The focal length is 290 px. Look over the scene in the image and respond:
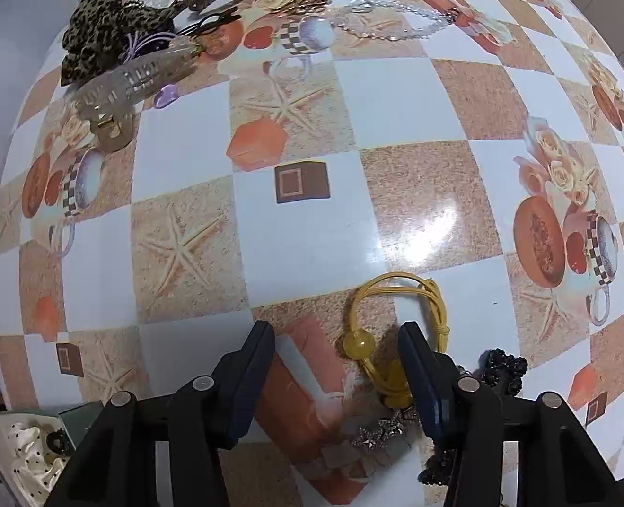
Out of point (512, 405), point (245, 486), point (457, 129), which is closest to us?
point (512, 405)

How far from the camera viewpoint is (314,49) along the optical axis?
152 millimetres

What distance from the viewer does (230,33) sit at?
0.519 ft

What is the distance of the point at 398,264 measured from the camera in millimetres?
129

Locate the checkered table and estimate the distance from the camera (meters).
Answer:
(427, 95), 0.143 meters

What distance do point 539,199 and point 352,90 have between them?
0.414 feet

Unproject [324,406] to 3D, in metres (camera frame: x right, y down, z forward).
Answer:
(0.005, 0.070, 0.121)

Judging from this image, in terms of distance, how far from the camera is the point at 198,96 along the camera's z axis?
0.149 metres

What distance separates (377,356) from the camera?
0.404 ft

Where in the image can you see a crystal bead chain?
[404, 22]

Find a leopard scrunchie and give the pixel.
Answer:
[96, 31]

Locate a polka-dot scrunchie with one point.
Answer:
[34,455]

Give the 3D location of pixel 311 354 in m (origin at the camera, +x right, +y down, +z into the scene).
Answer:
(-0.001, 0.045, 0.125)

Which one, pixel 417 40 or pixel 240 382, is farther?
pixel 417 40

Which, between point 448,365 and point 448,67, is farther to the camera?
point 448,67

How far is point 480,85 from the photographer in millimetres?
144

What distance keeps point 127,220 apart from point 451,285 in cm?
17.1

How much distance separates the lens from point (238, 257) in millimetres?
133

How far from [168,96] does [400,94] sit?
0.469 ft

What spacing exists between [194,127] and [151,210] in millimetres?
51

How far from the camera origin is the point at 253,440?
11.9cm
